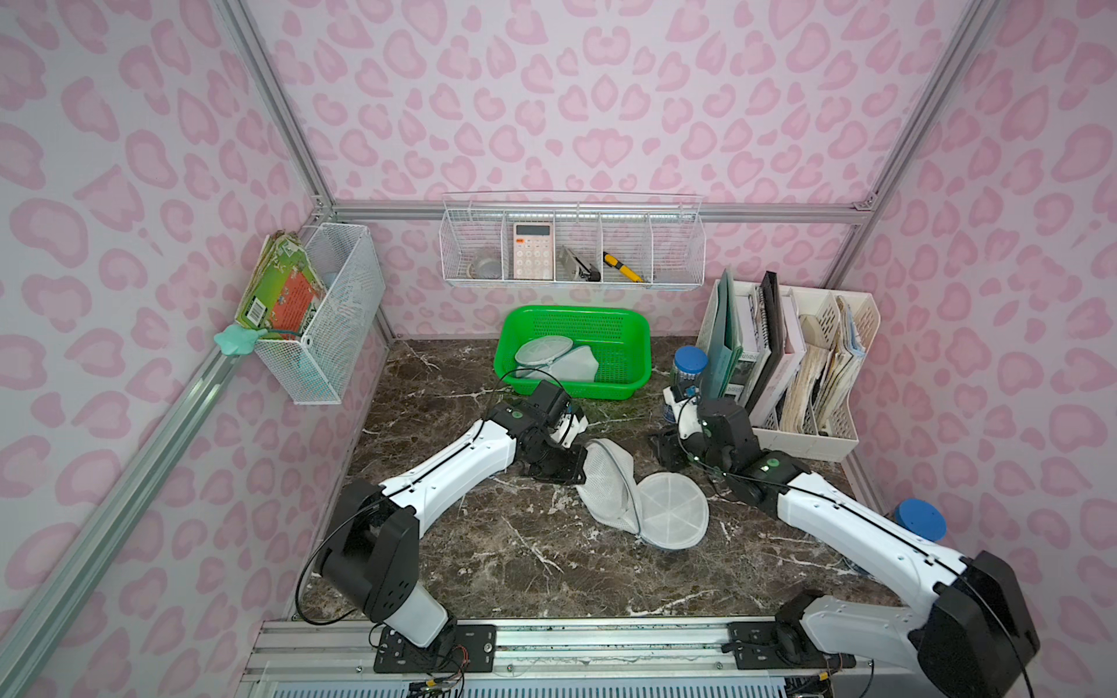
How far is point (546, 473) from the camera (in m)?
0.739
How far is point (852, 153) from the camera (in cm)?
89.3
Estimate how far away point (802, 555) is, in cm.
85.0
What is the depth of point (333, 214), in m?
0.949
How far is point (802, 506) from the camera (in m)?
0.534
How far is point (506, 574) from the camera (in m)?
0.832
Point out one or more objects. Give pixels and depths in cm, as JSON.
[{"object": "round metal tin", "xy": [488, 267], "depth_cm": 94.6}, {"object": "mint green star hook", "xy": [235, 340], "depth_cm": 63.9}, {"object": "green plastic basket", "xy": [596, 351], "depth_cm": 119.7}, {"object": "yellow black utility knife", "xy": [609, 259], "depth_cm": 100.8}, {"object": "metal clips in shelf", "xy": [576, 269], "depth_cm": 90.9}, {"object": "beige papers in organizer", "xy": [833, 349], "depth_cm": 85.2}]
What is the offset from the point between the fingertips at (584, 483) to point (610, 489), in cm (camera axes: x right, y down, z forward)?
5.2, 2.1, 3.2
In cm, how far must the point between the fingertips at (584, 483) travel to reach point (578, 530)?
12.6
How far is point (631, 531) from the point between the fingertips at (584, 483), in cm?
14.2
